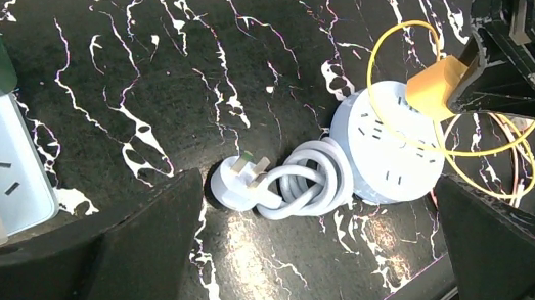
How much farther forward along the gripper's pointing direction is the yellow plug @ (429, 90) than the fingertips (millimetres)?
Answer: ~131 mm
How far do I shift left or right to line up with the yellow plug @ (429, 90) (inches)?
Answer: right: 3.0 in
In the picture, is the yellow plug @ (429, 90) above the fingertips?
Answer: yes
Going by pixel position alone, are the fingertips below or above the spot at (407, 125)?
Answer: below
